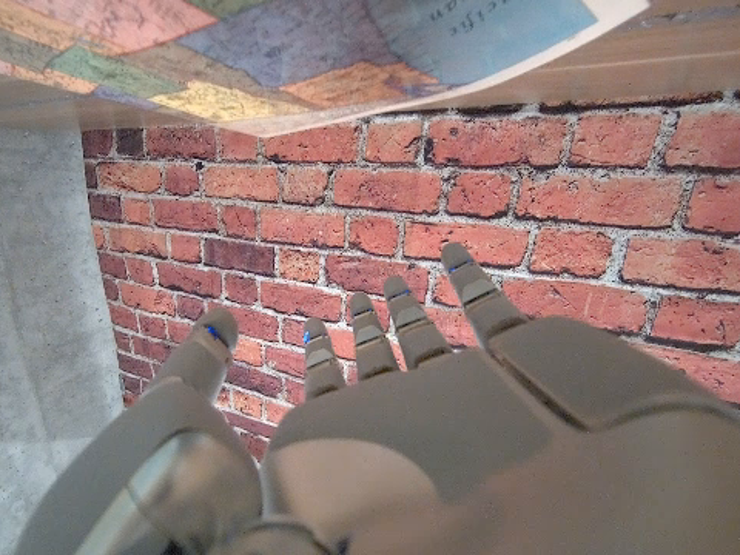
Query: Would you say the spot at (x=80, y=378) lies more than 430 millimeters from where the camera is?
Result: Yes
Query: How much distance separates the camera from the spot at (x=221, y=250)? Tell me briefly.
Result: The spot at (x=221, y=250) has a depth from the camera of 693 millimeters.
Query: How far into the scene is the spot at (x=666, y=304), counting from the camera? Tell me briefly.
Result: Seen from the camera, the spot at (x=666, y=304) lies at a depth of 517 millimeters.
